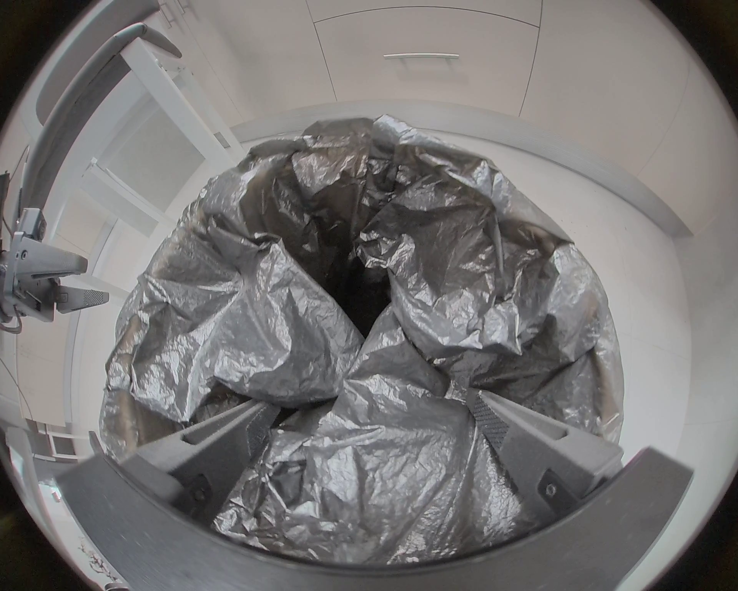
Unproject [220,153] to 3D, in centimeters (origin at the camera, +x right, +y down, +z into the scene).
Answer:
(-19.7, -18.9, 19.2)

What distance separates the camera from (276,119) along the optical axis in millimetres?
516

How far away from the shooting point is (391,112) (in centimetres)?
43.2

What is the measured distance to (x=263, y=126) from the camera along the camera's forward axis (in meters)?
0.555

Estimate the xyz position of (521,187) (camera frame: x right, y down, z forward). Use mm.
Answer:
(345, -240, 346)

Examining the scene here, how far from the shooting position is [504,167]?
373 mm

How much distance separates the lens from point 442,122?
41.7 centimetres

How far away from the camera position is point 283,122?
0.533 m

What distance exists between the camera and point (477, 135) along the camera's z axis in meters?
0.414

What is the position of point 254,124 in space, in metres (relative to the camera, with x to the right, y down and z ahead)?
(-0.430, -0.642, 0.542)

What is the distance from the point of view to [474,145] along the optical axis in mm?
413

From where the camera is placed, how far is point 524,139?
1.162 feet
